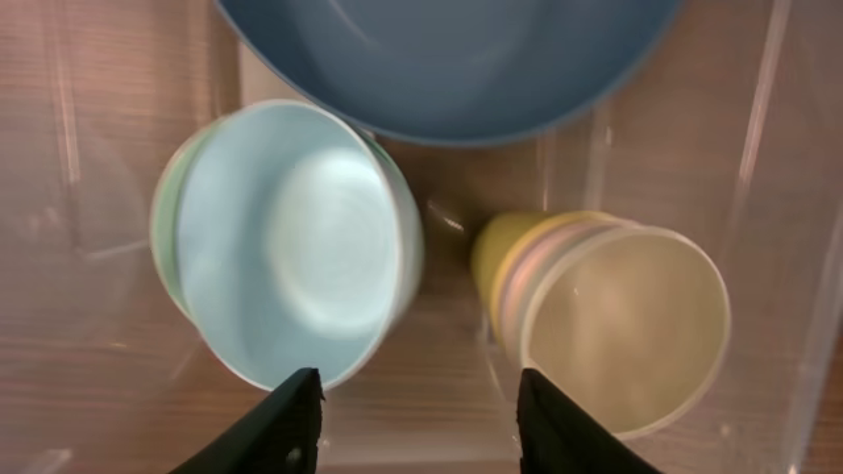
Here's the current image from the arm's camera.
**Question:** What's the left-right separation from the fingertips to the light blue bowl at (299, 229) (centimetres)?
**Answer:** left by 5.8cm

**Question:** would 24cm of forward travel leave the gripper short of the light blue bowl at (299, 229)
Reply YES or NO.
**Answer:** NO

